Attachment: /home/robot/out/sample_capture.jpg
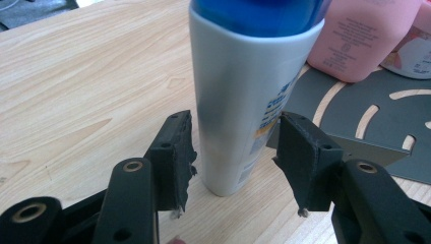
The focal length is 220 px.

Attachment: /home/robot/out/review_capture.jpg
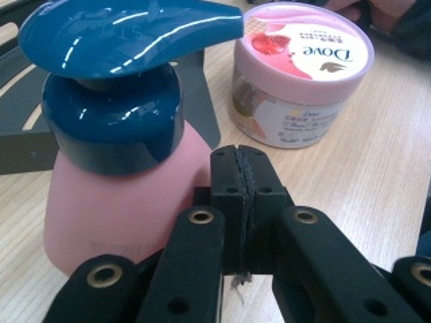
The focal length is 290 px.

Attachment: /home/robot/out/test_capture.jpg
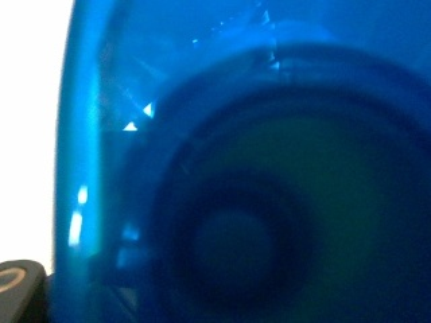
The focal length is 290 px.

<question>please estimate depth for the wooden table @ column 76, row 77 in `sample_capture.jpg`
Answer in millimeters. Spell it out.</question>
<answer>two hundred thirty-five millimetres</answer>
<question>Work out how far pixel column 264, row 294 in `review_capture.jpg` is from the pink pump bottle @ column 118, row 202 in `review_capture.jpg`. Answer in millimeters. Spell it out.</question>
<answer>one hundred twenty millimetres</answer>
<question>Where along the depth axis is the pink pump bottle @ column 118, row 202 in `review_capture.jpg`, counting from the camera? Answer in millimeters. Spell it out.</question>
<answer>ninety-one millimetres</answer>
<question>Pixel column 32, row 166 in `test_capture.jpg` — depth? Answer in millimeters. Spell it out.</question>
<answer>two hundred three millimetres</answer>
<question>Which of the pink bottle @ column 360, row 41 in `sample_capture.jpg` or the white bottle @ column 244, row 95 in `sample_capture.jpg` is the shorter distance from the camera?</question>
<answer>the white bottle</answer>
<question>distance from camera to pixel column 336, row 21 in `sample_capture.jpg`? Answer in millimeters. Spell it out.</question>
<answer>one hundred ninety-three millimetres</answer>
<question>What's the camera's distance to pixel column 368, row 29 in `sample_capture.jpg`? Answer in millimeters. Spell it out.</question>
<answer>one hundred eighty-two millimetres</answer>
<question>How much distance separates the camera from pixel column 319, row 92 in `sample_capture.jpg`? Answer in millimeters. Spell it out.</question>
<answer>two hundred thirty millimetres</answer>
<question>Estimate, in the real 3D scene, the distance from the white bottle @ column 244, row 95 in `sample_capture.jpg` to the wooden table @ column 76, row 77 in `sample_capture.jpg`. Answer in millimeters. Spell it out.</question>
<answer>two hundred twenty-one millimetres</answer>
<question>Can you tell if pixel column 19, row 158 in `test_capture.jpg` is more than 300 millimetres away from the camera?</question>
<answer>no</answer>
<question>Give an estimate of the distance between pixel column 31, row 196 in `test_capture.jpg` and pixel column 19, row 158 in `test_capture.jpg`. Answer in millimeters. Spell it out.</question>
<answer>twenty-seven millimetres</answer>
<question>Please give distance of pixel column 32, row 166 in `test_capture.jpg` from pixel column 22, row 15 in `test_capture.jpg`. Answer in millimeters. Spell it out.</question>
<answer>one hundred three millimetres</answer>
